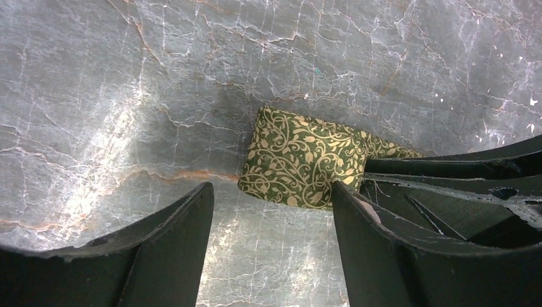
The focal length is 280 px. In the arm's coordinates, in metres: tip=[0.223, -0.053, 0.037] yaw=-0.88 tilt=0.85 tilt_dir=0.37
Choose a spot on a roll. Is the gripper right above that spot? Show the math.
Roll: at (300, 157)
Going straight down, the gripper lands at: (271, 188)
Gap right in the picture ≈ 0.015 m
Gap up in the picture ≈ 0.017 m
Picture right, in the arm's axes = (cos(yaw), sin(yaw)) = (cos(-0.88), sin(-0.88)) = (0.637, -0.771)
Picture up, in the arm's axes = (-sin(yaw), cos(yaw)) = (0.771, 0.637)
Move = gap right * picture right + gap up * picture up = 0.015 * (0.637, -0.771) + 0.017 * (0.771, 0.637) = (0.023, -0.001) m
Goal = tip + move = (0.223, -0.053) + (0.023, -0.001) = (0.246, -0.054) m
Length of the move = sqrt(0.023^2 + (-0.001)^2) = 0.023 m
Lined up (within 0.02 m)? 0.023 >= 0.02, so no
